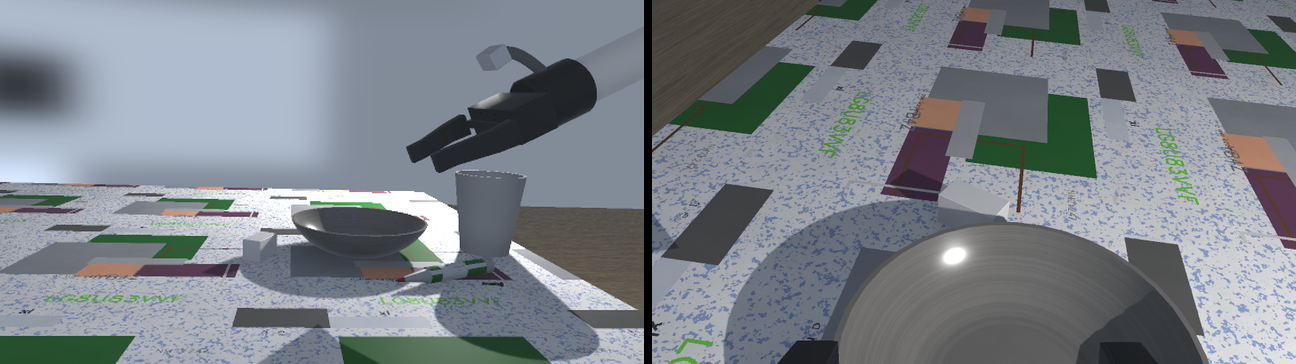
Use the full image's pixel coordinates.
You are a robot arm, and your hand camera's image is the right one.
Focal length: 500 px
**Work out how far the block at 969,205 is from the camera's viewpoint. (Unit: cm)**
The camera is 33.1 cm from the block at 969,205.

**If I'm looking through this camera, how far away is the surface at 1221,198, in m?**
0.398 m.

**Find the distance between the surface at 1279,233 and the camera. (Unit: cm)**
That's 36.9 cm.

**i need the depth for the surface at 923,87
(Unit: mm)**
The depth is 520 mm.

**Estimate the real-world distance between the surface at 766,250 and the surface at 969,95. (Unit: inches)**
Somewhere around 10.5 in.

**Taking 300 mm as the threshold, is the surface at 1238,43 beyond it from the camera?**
yes

